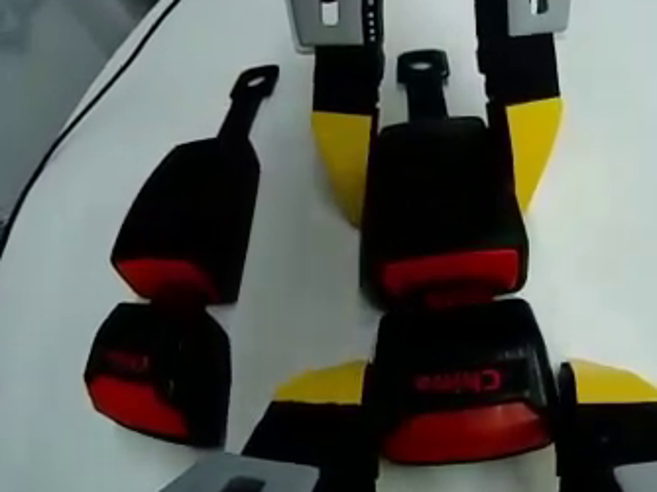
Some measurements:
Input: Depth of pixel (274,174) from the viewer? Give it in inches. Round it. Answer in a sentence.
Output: The distance between the lens and pixel (274,174) is 8 inches.
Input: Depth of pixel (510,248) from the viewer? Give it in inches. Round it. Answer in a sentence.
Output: Pixel (510,248) is at a depth of 4 inches.
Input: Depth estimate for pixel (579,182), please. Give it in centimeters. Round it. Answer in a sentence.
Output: Pixel (579,182) has a depth from the camera of 15 centimeters.
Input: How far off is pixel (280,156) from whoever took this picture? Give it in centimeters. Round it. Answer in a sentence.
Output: The estimated depth of pixel (280,156) from the camera is 20 centimeters.
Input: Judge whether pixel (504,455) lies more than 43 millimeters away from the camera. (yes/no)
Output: yes
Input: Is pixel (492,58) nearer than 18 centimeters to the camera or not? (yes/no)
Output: yes
